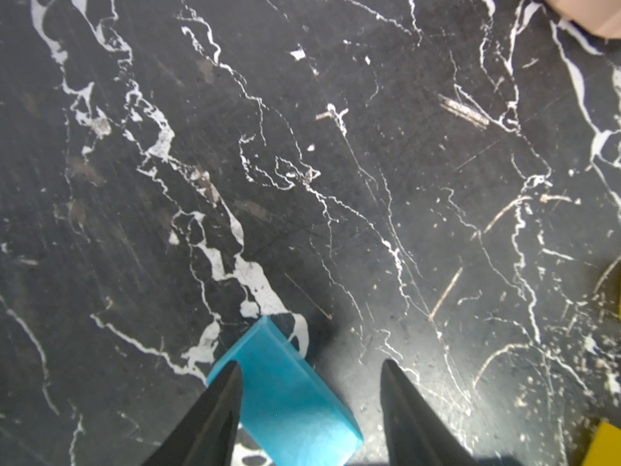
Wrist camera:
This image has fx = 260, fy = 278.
**Question:** Distance of the short teal block seen at (290, 403) relative to the spot at (215, 299)?
**Answer:** The actual distance between the spot at (215, 299) and the short teal block seen at (290, 403) is close to 0.049 meters.

**Question:** Please report the distance between the lens and the short teal block seen at (290, 403).
**Answer:** The camera sees the short teal block seen at (290, 403) at a depth of 0.098 meters.

**Question:** Could you tell me how far apart the spot at (517, 395) and the spot at (397, 287) really are?
**Answer:** The actual distance between the spot at (517, 395) and the spot at (397, 287) is close to 0.076 meters.

**Question:** Distance of the spot at (397, 287) from the lens?
**Answer:** The depth of the spot at (397, 287) is 0.120 meters.

**Question:** quick q: the spot at (215, 299) under 0.3 meters from the cam? (Y/N)
**Answer:** Y

**Question:** Give the depth of the spot at (80, 207) relative to the camera.
**Answer:** Seen from the camera, the spot at (80, 207) lies at a depth of 0.108 meters.

**Question:** How far away from the viewer does the spot at (188, 231) sit?
**Answer:** The spot at (188, 231) is at a depth of 0.112 meters.

